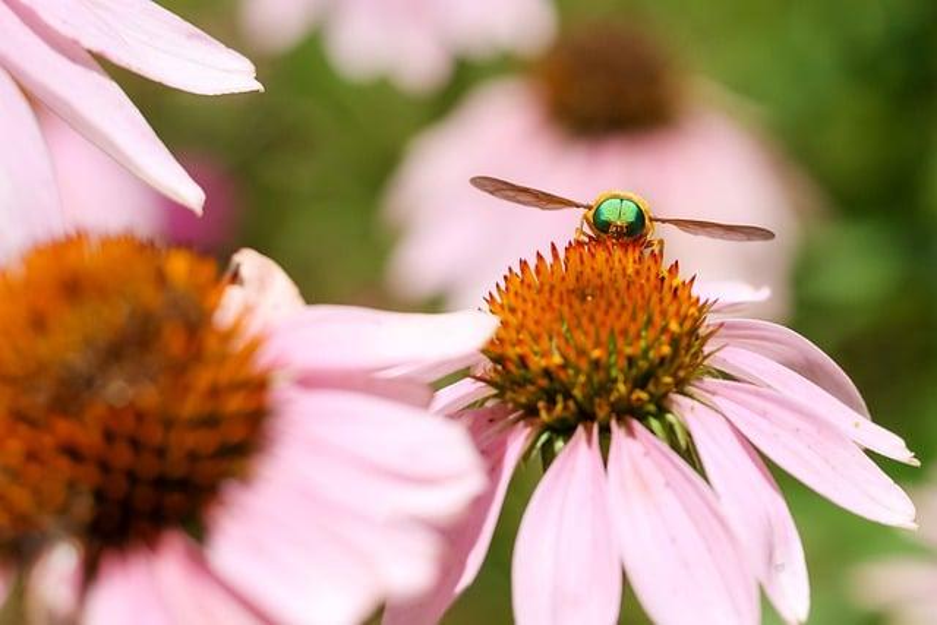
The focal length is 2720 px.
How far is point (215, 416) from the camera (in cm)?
20.6
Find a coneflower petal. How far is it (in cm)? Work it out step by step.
Position in the image: (813, 401)
Edge pixels: (719, 350), (920, 463)
Span in pixels = sqrt((920 - 719)**2 + (463 - 350)**2) = 231 px
Real span ~ 2.1 cm
Distance = focal length * real span / span in pixels = 2720 * 2.1 / 231 = 24.7 cm
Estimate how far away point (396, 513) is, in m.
0.20
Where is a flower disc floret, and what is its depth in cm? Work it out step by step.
Position in the image: (595, 334)
Edge pixels: (489, 357), (706, 311)
Span in pixels = sqrt((706 - 489)**2 + (357 - 311)**2) = 222 px
Real span ~ 2.0 cm
Distance = focal length * real span / span in pixels = 2720 * 2.0 / 222 = 24.5 cm
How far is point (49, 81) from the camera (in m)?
0.23
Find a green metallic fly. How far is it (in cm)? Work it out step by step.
Position in the image: (618, 214)
Edge pixels: (472, 185), (773, 237)
Span in pixels = sqrt((773 - 472)**2 + (237 - 185)**2) = 305 px
Real span ~ 3.0 cm
Distance = focal length * real span / span in pixels = 2720 * 3.0 / 305 = 26.8 cm
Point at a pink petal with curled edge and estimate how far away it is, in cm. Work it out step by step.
Position in the image: (375, 338)
Edge pixels: (267, 341), (489, 335)
Span in pixels = sqrt((489 - 267)**2 + (341 - 335)**2) = 222 px
Real span ~ 1.7 cm
Distance = focal length * real span / span in pixels = 2720 * 1.7 / 222 = 20.8 cm
